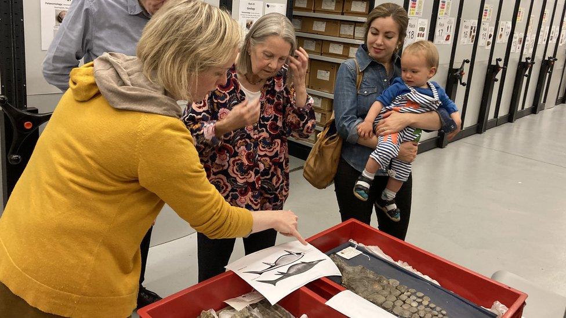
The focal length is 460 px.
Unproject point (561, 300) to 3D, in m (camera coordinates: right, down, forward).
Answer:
(1.12, 0.57, 1.84)

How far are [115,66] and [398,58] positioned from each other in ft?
4.78

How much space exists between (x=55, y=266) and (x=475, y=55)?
20.6ft

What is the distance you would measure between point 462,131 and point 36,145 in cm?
616

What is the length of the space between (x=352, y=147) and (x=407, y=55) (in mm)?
490

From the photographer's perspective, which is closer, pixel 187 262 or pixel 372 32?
pixel 372 32

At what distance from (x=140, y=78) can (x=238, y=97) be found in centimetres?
71

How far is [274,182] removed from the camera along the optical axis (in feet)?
6.34

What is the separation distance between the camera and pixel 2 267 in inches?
45.6

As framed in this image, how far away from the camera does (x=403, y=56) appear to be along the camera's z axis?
6.95 ft

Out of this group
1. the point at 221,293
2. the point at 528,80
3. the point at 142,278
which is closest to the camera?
the point at 221,293

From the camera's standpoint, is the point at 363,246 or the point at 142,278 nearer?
the point at 363,246

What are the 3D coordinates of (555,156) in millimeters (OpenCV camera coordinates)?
(3591, -31, 6031)

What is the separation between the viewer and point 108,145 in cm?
105

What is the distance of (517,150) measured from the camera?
6.15 meters

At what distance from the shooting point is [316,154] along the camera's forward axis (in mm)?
2201

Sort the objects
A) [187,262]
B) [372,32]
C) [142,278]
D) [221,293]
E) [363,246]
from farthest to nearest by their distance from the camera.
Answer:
1. [187,262]
2. [142,278]
3. [372,32]
4. [363,246]
5. [221,293]

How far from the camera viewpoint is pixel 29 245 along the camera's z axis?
3.69ft

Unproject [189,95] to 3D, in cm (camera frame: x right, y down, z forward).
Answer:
(-23, -16, 114)

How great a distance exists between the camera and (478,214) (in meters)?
4.08

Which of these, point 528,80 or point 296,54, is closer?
point 296,54

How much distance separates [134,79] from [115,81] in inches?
1.7

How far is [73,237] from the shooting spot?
111 centimetres
